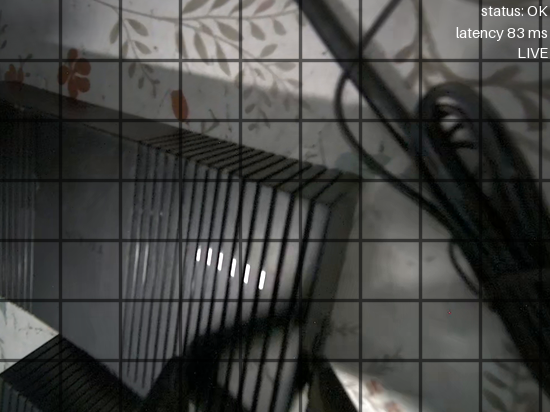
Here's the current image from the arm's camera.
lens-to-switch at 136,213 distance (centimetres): 9
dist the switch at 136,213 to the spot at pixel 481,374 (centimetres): 9
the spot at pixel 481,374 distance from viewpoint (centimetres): 10
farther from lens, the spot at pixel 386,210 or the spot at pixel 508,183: spot at pixel 386,210
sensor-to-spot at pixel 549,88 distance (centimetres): 8
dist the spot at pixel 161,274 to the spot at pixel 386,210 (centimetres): 6
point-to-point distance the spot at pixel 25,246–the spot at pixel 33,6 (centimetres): 9
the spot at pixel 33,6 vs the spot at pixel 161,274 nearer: spot at pixel 161,274
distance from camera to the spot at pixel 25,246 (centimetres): 11
